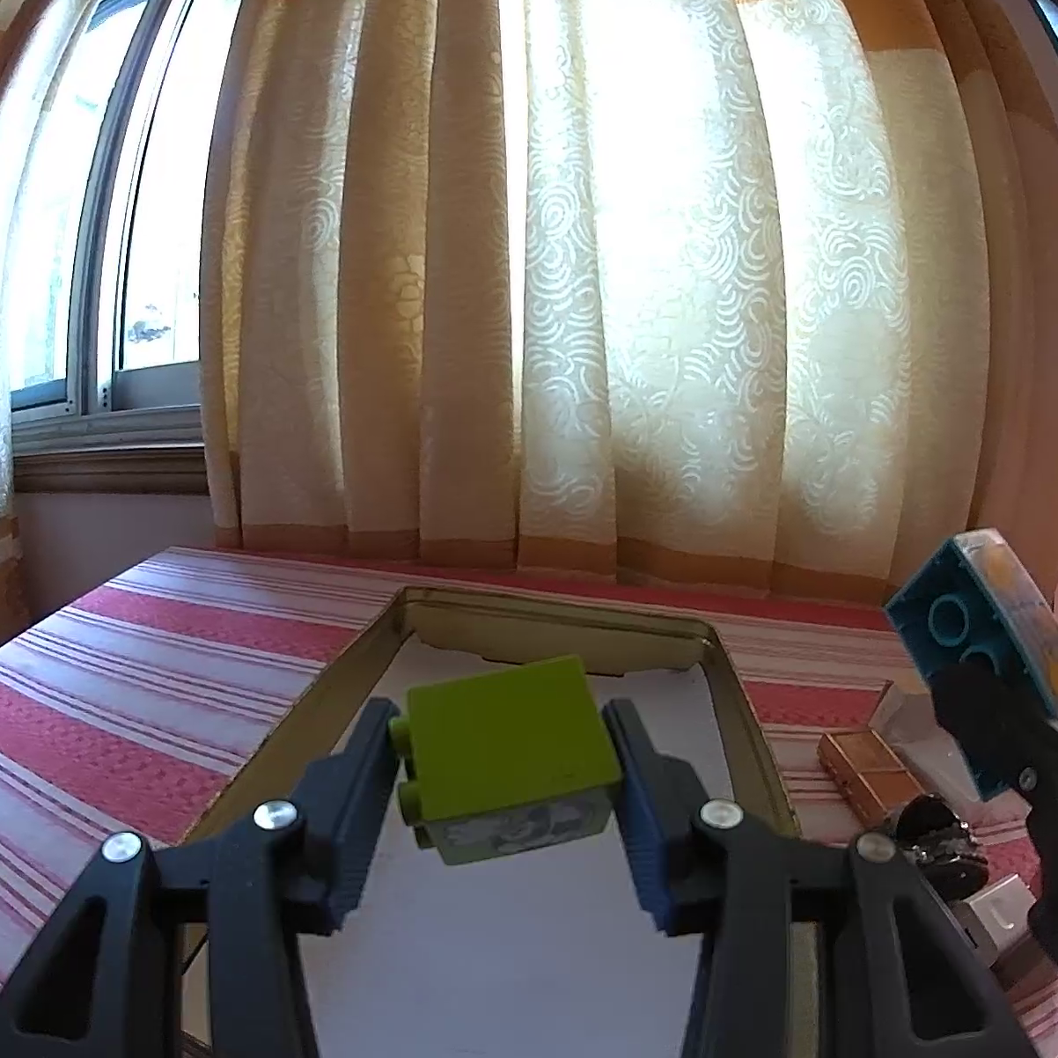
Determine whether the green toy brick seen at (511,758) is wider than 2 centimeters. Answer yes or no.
Yes.
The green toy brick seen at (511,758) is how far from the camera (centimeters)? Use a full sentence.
From the viewpoint of this photo, the green toy brick seen at (511,758) is 9.8 centimeters away.
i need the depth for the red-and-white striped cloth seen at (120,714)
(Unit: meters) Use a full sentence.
The red-and-white striped cloth seen at (120,714) has a depth from the camera of 0.254 meters.
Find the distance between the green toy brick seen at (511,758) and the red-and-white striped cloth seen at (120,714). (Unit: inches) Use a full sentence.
The distance separating the green toy brick seen at (511,758) and the red-and-white striped cloth seen at (120,714) is roughly 11.0 inches.
